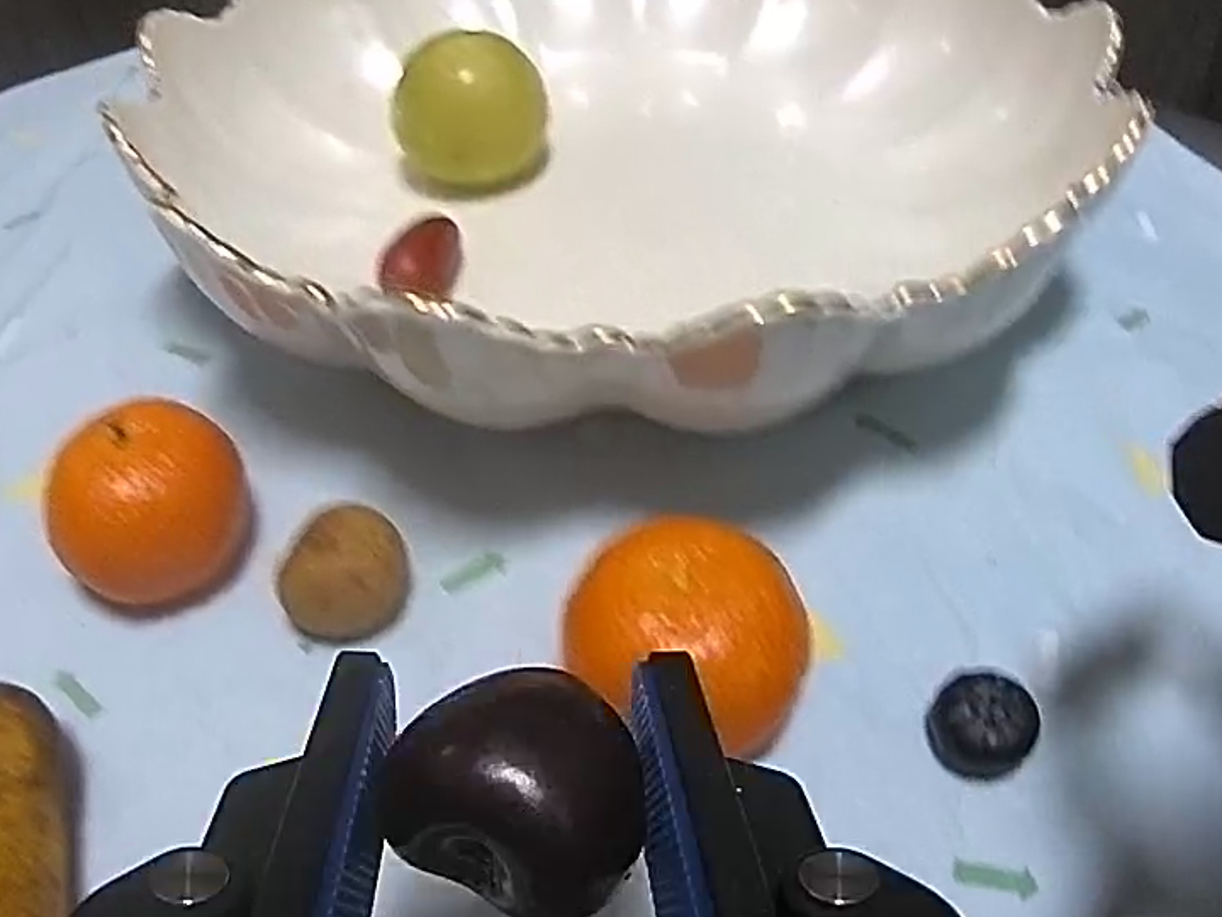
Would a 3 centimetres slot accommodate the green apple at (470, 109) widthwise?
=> No
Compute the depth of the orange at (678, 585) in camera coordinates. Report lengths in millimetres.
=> 173 millimetres
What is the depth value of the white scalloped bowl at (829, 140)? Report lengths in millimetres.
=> 320 millimetres
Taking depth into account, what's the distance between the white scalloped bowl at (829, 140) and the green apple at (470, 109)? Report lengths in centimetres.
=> 11.8 centimetres
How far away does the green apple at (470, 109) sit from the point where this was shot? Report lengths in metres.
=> 0.292 metres
